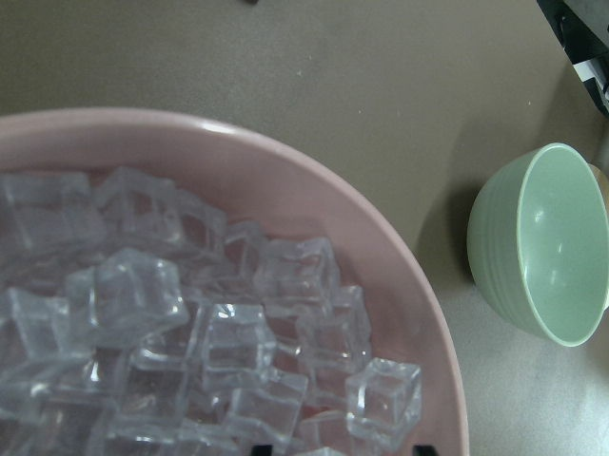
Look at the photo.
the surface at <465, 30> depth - 33.6 centimeters.
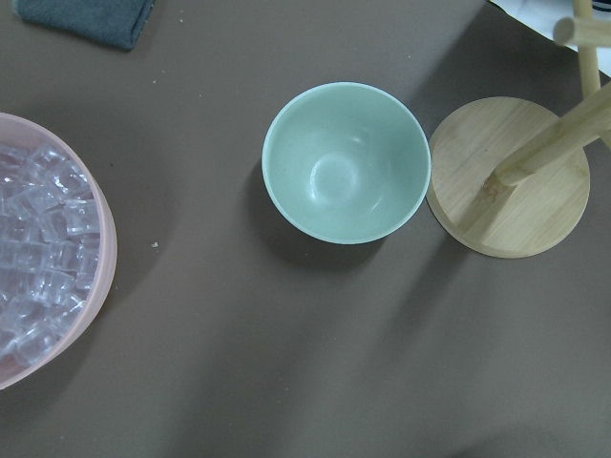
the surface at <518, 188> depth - 39.5 centimeters.
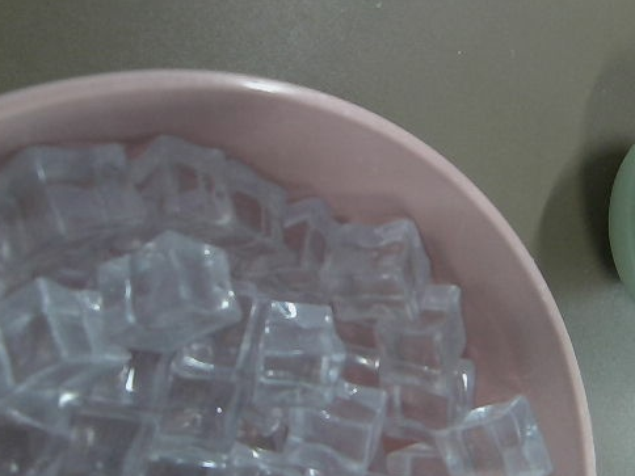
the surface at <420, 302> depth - 17.8 centimeters.
